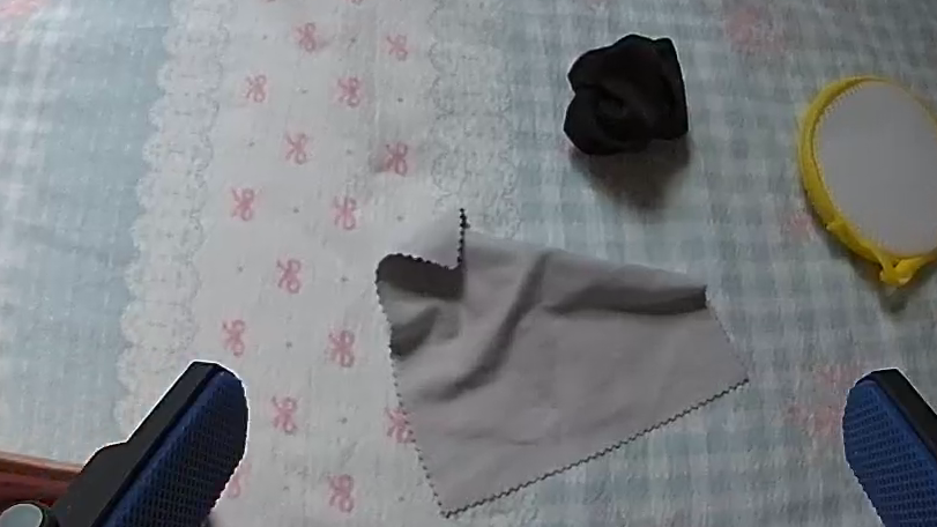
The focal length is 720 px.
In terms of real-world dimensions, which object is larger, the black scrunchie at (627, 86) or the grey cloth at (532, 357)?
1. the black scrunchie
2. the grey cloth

2

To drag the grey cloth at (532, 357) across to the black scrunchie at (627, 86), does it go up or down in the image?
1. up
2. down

1

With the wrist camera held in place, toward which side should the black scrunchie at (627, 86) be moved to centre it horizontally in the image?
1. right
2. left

2

